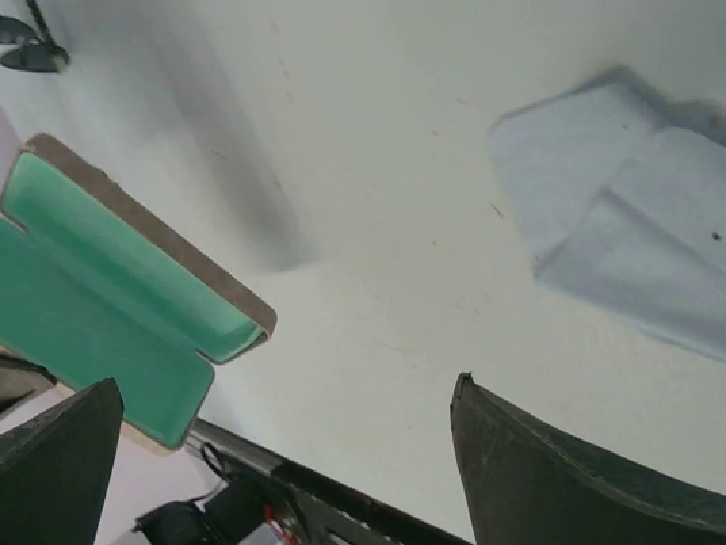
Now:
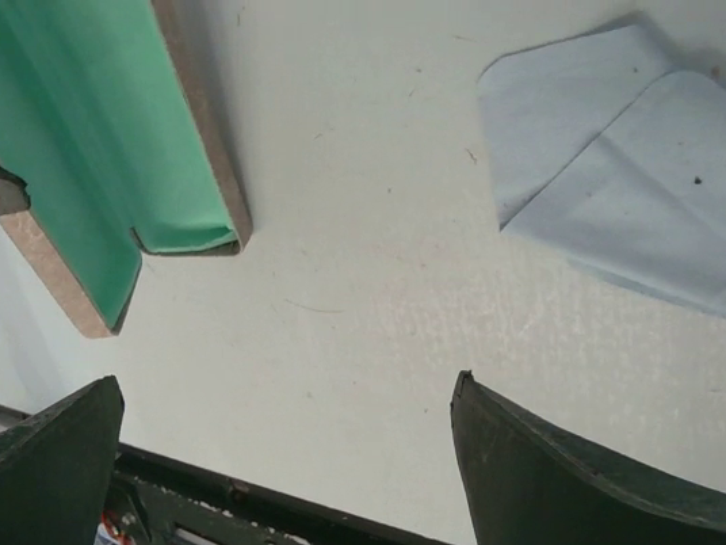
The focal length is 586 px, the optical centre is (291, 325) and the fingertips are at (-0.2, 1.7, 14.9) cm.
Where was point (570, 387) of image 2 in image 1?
[640, 437]
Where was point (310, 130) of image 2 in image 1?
[360, 191]
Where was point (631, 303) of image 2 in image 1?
[679, 358]
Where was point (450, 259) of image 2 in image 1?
[499, 307]
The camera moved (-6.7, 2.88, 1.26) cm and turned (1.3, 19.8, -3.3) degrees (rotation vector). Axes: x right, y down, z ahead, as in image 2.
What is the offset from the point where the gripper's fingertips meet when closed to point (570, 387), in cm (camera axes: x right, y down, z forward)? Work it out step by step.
Same point in image 1: (640, 437)
Lens distortion: small
Without the rotation = (640, 437) rotated by (-1.3, -19.8, 3.3) degrees = (399, 448)
Disparity in x = 399 - 570 = -171 px
Pixels from centre = 399 - 291 = 108 px
Depth = (focal length × move right - pixels from centre × move ahead) / disparity = (586 × (-6.7) - 108 × 1.26) / (-171) = (-3926.2 - 136.08) / (-171) = -4062.28 / (-171) = 23.8 cm
Right of the camera = (x - centre x) × depth / focal length = (570 - 291) × 23.8 / 586 = 11.3 cm
Down from the camera = (y - centre y) × depth / focal length = (387 - 325) × 23.8 / 586 = 2.5 cm
Offset = (right, down, depth) - fingertips = (11.3, 2.5, 23.8) - (-0.2, 1.7, 14.9) = (11.5, 0.8, 8.9) cm
Between the fingers? no
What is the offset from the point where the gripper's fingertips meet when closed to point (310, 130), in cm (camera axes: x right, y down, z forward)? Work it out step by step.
Same point in image 1: (360, 191)
Lens distortion: small
Without the rotation = (360, 191) rotated by (-1.3, -19.8, 3.3) degrees = (163, 201)
Disparity in x = 163 - 310 = -147 px
Pixels from centre = 163 - 291 = -128 px
Depth = (focal length × move right - pixels from centre × move ahead) / disparity = (586 × (-6.7) - (-128) × 1.26) / (-147) = (-3926.2 - (-161.28)) / (-147) = -3764.92 / (-147) = 25.6 cm
Right of the camera = (x - centre x) × depth / focal length = (310 - 291) × 25.6 / 586 = 0.8 cm
Down from the camera = (y - centre y) × depth / focal length = (130 - 325) × 25.6 / 586 = -8.5 cm
Offset = (right, down, depth) - fingertips = (0.8, -8.5, 25.6) - (-0.2, 1.7, 14.9) = (1.0, -10.2, 10.7) cm
Between the fingers? no
